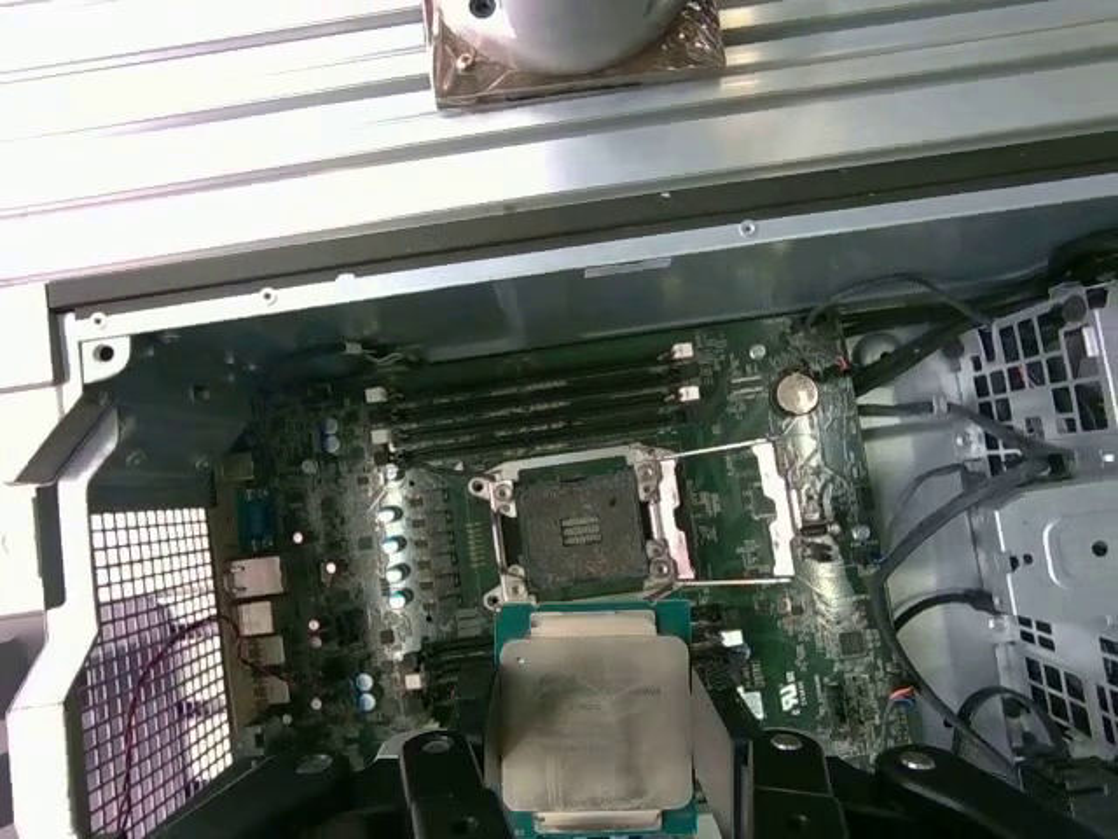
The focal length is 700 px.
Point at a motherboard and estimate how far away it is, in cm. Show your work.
Location: (406, 497)
Opposite edges: (226, 578), (876, 538)
Size in pixels = √((876 - 226)² + (578 - 538)²) = 651 px
Actual size ≈ 30.4 cm
Depth = focal length · actual size / size in pixels = 700 · 30.4 / 651 = 32.7 cm
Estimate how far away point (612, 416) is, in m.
0.34
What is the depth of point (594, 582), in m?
0.33
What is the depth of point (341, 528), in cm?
33.9
